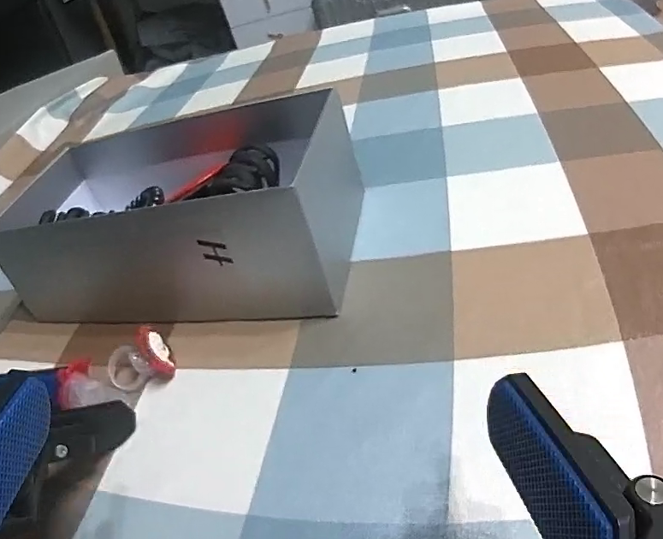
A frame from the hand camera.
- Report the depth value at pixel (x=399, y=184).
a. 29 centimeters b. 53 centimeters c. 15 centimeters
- a
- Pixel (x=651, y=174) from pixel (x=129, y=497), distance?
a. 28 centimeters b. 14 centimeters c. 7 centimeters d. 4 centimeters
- a
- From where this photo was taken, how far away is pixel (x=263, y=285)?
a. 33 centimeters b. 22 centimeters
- b
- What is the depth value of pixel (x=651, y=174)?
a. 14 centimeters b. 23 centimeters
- b
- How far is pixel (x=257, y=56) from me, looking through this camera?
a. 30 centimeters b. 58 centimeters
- b
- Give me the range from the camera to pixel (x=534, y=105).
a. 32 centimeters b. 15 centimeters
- a
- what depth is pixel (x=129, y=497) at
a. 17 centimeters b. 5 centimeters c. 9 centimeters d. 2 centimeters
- a
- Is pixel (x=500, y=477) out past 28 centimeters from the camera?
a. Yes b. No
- b
